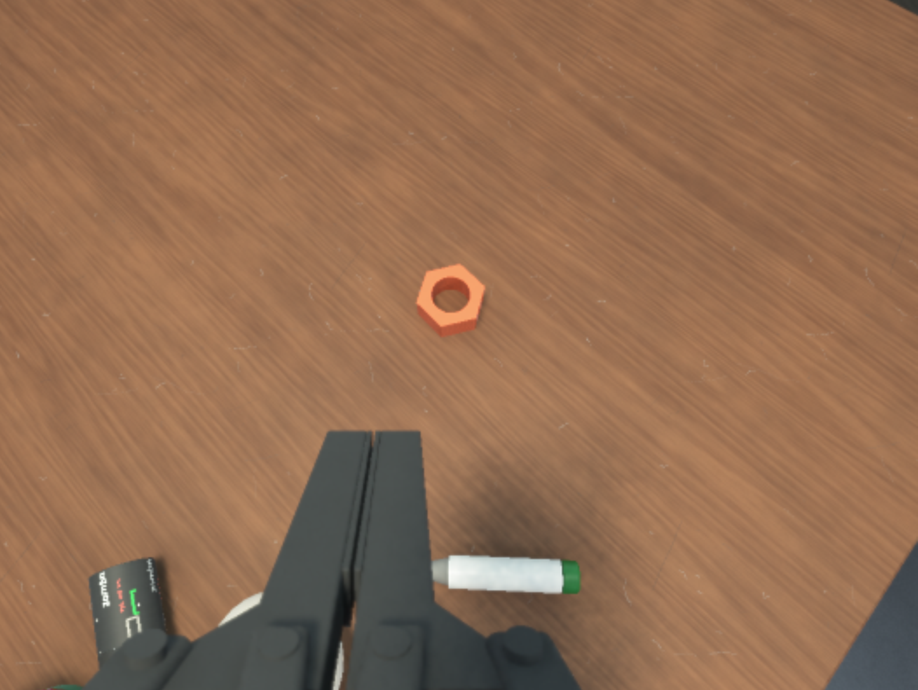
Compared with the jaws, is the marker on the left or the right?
right

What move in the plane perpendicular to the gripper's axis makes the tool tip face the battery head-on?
0.142 m left; 0.171 m down

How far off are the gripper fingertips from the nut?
roughly 0.295 m

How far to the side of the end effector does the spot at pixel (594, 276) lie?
0.125 m right

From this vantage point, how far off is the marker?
roughly 0.350 m

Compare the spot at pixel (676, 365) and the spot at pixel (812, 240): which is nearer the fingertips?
the spot at pixel (676, 365)

